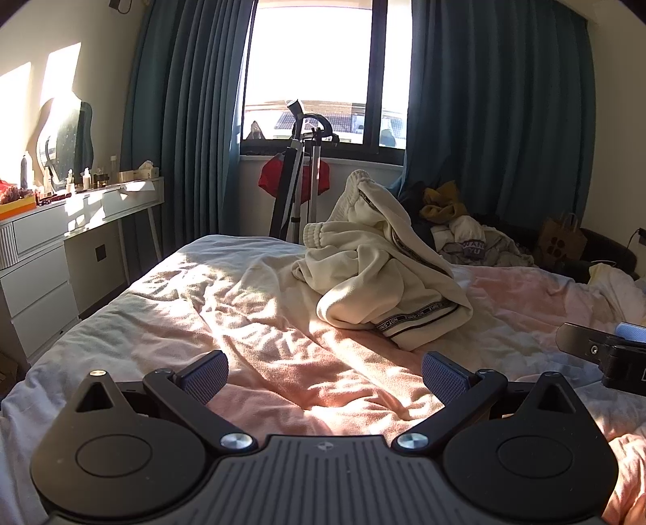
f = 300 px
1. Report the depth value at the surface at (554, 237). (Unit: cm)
Looks like 134.8 centimeters.
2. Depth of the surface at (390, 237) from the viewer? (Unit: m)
Somewhere near 0.541 meters.
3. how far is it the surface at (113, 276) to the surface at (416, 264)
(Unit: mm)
They're about 1936 millimeters apart.
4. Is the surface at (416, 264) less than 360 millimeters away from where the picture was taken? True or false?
false
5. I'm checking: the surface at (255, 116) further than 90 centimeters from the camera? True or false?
true
